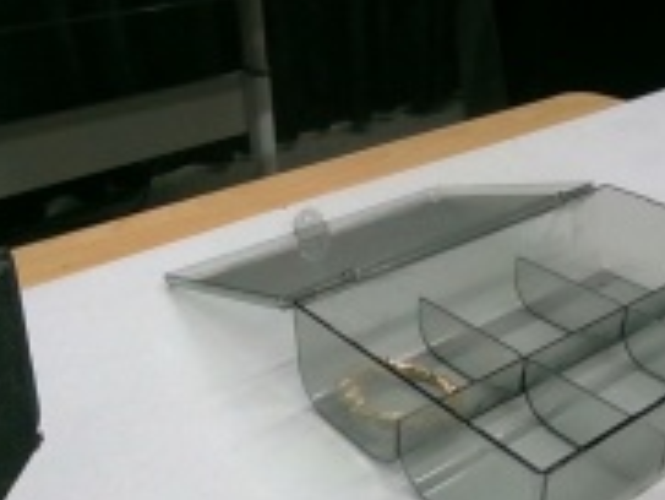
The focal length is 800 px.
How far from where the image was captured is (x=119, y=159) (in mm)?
1940

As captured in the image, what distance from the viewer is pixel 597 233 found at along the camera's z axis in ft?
1.294

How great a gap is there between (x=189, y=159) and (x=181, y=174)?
0.176 ft

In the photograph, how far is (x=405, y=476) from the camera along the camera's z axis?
27.5cm

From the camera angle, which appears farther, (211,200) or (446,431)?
(211,200)

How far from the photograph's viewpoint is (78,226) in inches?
84.94

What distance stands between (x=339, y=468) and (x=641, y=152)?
0.380 m

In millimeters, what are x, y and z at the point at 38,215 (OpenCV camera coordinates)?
(-805, -92, 2214)

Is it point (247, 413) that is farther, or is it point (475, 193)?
point (475, 193)

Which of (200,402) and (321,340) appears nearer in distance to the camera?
(321,340)

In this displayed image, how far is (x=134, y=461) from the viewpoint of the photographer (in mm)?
290

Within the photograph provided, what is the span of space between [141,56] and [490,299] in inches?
79.93

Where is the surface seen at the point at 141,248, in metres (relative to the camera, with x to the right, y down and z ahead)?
(-0.118, 0.000, 0.497)

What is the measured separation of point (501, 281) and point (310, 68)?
240.4 centimetres

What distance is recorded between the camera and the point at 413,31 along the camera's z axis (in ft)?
9.505

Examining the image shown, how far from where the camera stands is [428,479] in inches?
10.00

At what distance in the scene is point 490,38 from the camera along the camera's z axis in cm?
162.3
